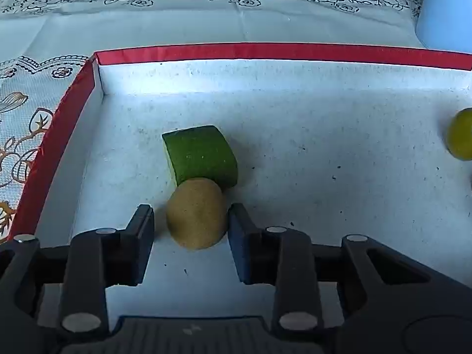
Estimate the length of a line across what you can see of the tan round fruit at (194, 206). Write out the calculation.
True size ≈ 3.0 cm
Edges: (191, 179), (200, 249)
Size in pixels = √((200 - 191)² + (249 - 179)²) = 71 px
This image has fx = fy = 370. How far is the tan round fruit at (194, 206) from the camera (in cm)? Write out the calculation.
Distance from the camera = focal length × true size / size in pixels = 370 × 3.0 / 71 = 15.6 cm
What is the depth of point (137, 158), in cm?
20.8
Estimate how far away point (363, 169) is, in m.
0.195
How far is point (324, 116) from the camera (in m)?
0.232
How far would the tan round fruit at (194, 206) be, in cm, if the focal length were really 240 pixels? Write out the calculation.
Distance from the camera = focal length × true size / size in pixels = 240 × 3.0 / 71 = 10.1 cm
